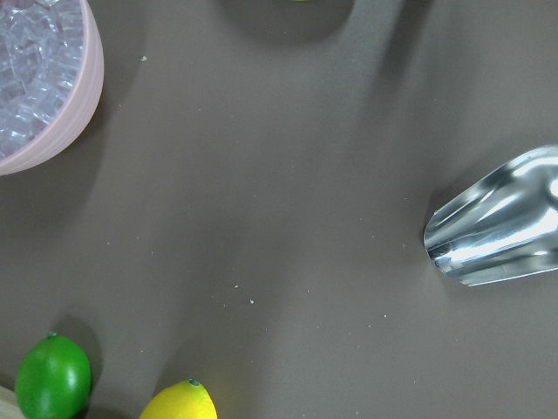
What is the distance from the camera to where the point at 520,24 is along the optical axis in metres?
0.375

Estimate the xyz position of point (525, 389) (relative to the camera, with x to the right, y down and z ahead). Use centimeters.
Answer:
(21.3, 15.8, 34.9)

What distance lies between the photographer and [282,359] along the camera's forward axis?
356 millimetres

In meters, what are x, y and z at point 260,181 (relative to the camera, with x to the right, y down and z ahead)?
(-0.018, -0.025, 0.368)

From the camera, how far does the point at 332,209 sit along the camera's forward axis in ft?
1.198

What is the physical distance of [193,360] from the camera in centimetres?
35.7

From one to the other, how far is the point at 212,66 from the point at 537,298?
361 millimetres

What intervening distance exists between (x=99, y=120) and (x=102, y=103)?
16 mm

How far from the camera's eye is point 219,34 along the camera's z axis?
1.247 ft

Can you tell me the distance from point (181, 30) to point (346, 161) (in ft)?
0.652

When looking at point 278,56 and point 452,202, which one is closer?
point 452,202

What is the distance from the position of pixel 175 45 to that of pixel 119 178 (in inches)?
5.33

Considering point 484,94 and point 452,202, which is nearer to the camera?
point 452,202

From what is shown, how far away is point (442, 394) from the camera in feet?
1.149

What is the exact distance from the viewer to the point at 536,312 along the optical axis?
0.354 metres

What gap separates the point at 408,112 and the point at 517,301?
194 millimetres

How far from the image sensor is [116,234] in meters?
0.367

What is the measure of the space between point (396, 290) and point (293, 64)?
227 millimetres

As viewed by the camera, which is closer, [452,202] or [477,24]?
[452,202]

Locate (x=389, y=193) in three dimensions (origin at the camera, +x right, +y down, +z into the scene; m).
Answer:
(0.099, -0.013, 0.365)

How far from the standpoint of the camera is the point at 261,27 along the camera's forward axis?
38.0cm
